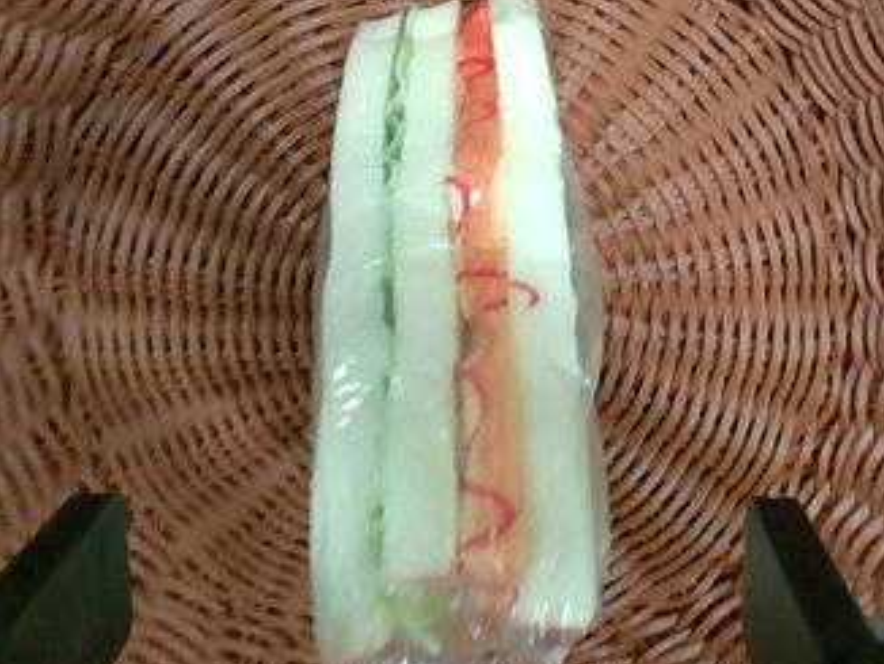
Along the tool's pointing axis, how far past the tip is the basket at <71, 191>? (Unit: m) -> 0.125 m
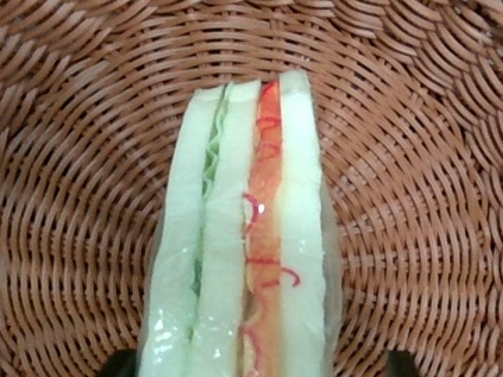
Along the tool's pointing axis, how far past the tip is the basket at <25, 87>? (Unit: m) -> 0.069 m
